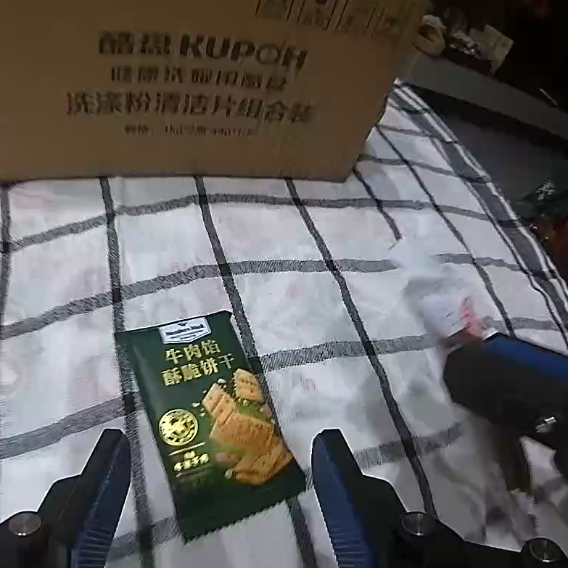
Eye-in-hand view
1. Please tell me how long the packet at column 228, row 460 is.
0.084 meters.
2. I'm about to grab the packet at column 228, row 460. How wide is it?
0.046 meters.
